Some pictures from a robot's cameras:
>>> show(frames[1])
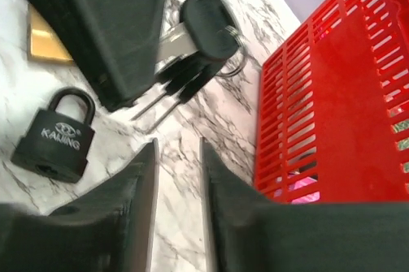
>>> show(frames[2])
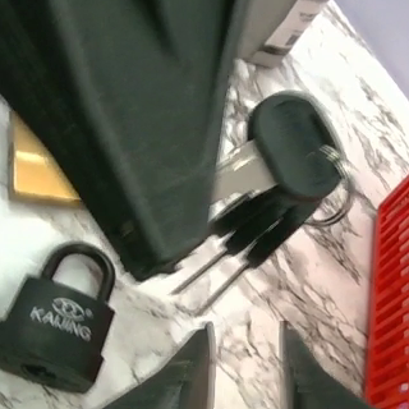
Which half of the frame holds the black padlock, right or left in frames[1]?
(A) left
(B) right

(A) left

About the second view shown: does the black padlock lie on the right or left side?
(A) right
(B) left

(B) left

